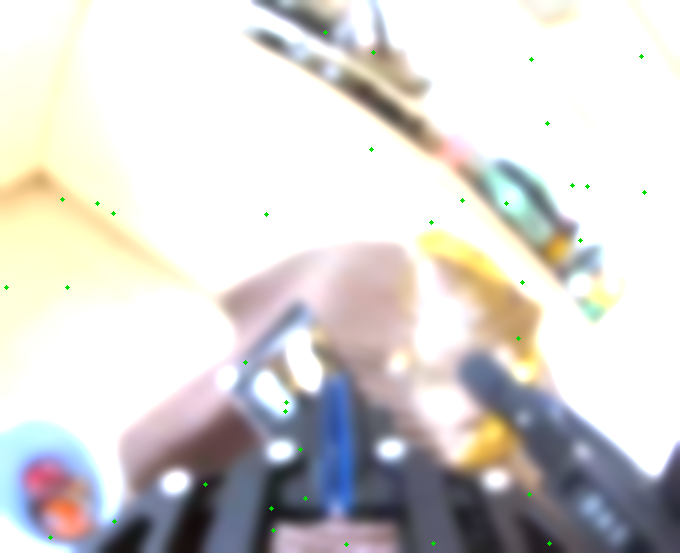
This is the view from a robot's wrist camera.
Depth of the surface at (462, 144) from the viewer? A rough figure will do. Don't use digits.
one hundred six centimetres

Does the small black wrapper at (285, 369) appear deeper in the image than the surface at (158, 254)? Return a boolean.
false

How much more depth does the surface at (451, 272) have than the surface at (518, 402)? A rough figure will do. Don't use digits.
four centimetres

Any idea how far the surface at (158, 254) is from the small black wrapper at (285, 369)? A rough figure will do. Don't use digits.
one hundred six centimetres

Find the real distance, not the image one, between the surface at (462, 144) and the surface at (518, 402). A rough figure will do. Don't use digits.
one hundred fourteen centimetres

